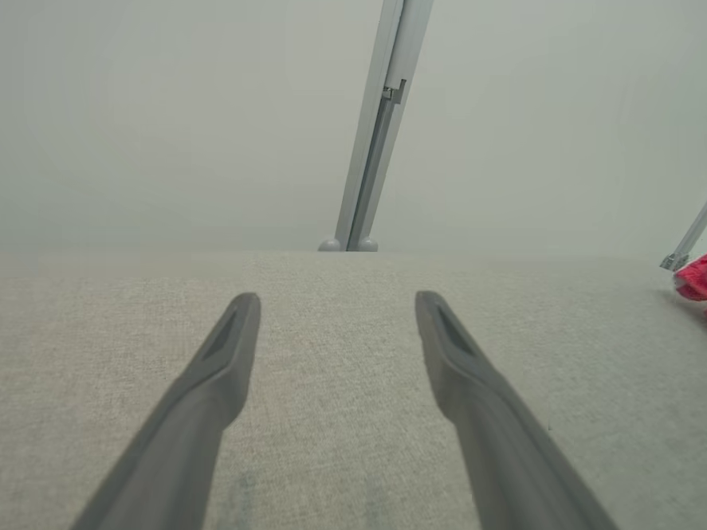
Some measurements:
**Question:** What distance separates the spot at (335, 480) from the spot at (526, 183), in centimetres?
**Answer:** 73.5 centimetres

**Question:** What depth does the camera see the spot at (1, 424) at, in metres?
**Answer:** 0.137 metres

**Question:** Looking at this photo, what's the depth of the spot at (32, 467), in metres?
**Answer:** 0.126 metres

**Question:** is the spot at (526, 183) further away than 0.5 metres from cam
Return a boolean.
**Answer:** true

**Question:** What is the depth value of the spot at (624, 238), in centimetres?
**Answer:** 93.4 centimetres

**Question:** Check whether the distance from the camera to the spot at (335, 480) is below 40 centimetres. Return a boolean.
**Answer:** true

